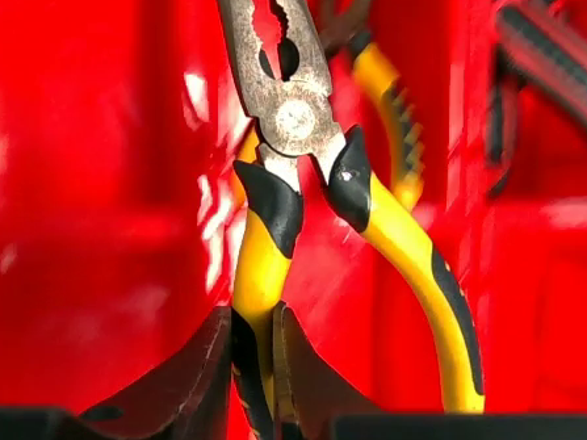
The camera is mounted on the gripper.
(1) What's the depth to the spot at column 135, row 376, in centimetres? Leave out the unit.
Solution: 27.2
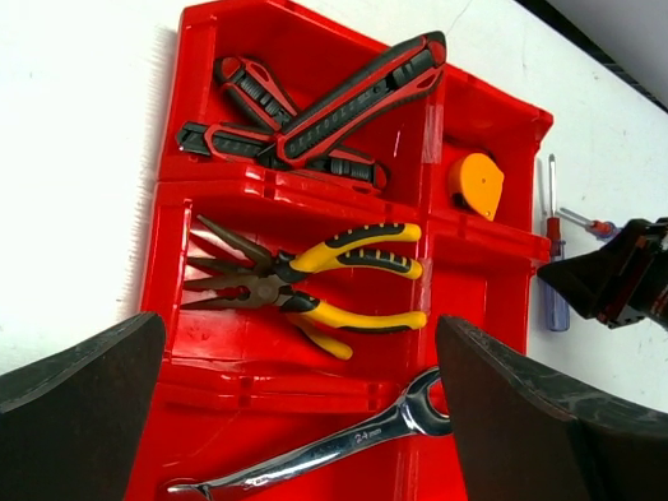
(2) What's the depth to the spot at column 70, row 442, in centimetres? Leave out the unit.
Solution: 9.3
